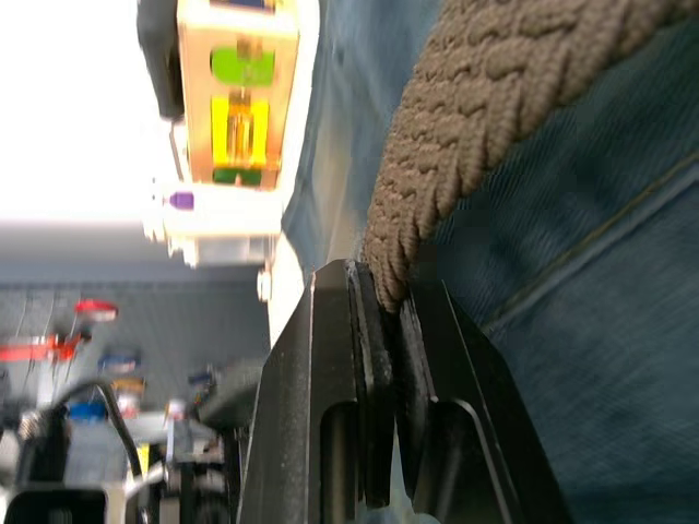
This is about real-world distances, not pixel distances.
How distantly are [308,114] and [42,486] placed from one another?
14.24 inches

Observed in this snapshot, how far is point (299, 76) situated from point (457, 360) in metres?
0.542

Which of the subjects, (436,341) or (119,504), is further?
(119,504)

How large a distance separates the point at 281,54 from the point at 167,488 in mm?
487

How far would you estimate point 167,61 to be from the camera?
525 mm

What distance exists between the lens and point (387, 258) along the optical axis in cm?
7.5

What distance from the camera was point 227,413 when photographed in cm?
19.9

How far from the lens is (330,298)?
7.1 centimetres

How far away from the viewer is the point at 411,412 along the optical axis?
6.2 cm

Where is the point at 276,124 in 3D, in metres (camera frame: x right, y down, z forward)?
(-0.101, -0.188, 0.600)

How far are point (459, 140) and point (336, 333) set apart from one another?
3.4 centimetres

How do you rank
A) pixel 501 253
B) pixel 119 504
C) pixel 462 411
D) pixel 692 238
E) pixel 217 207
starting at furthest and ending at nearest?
pixel 217 207, pixel 119 504, pixel 501 253, pixel 692 238, pixel 462 411

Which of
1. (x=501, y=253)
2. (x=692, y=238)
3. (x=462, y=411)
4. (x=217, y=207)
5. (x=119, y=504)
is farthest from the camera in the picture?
(x=217, y=207)

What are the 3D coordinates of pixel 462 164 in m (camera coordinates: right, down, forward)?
(0.017, -0.014, 0.062)

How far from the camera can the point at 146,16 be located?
49.4cm

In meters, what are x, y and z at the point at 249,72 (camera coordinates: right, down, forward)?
(-0.125, -0.235, 0.536)

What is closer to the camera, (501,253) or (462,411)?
(462,411)

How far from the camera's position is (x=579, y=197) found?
3.81 inches

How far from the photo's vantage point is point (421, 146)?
0.239ft

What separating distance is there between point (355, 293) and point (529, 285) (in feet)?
0.180

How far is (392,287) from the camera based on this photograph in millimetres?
73

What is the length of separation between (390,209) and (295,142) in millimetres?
520

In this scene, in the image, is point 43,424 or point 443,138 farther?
point 43,424
